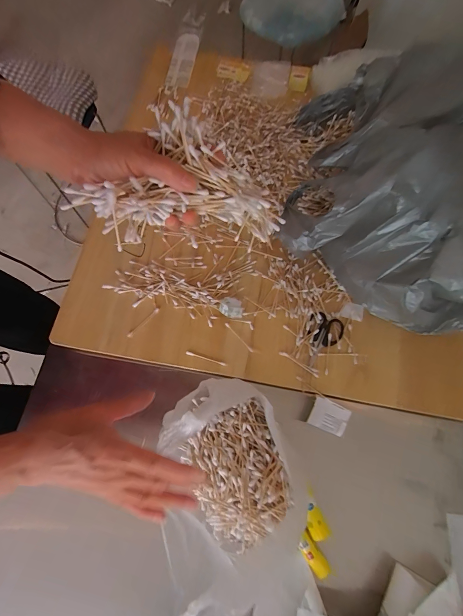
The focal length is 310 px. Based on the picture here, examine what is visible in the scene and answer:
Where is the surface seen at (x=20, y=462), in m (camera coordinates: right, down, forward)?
(-0.173, 0.126, 0.250)

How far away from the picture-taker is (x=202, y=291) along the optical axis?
0.56m

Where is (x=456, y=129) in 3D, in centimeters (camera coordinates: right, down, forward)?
(35.5, -28.2, 48.3)

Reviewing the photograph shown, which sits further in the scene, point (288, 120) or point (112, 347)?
point (288, 120)

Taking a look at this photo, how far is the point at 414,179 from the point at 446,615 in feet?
2.00

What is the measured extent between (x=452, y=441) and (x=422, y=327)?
0.663 feet

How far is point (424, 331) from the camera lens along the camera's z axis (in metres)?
0.52

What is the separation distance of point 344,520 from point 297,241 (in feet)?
1.60

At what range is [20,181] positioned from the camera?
1097 mm

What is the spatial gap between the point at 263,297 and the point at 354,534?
0.43 metres

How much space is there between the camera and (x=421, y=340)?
1.793ft

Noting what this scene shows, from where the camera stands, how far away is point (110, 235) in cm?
58.4

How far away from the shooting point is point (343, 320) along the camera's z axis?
1.810 feet

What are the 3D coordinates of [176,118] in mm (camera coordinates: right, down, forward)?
(-48, -167, 270)

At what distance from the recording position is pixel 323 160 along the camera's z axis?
0.51m

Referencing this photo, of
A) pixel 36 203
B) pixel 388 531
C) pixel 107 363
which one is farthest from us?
pixel 36 203

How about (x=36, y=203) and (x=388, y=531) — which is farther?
(x=36, y=203)

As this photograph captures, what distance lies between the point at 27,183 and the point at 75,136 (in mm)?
1059

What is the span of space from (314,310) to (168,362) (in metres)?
0.27

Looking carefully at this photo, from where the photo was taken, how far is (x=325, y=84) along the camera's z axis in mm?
675

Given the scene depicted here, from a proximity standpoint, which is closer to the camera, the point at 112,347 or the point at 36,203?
the point at 112,347

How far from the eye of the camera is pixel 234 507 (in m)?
0.42

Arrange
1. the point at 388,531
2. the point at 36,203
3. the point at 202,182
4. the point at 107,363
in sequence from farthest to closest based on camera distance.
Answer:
the point at 36,203 → the point at 107,363 → the point at 388,531 → the point at 202,182
